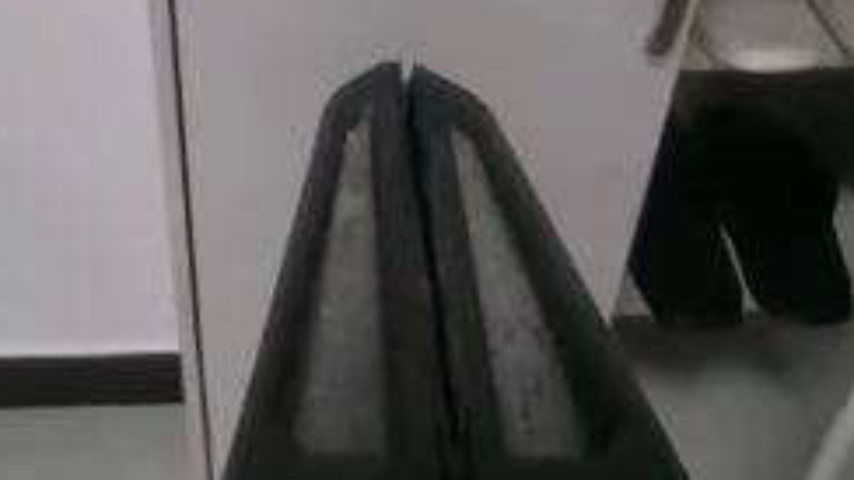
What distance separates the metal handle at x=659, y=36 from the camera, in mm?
About 558 millimetres
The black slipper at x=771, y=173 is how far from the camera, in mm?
About 870 millimetres
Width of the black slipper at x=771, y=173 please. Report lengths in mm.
About 89 millimetres
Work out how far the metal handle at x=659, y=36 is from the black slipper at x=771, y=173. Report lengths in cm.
About 36.7 centimetres
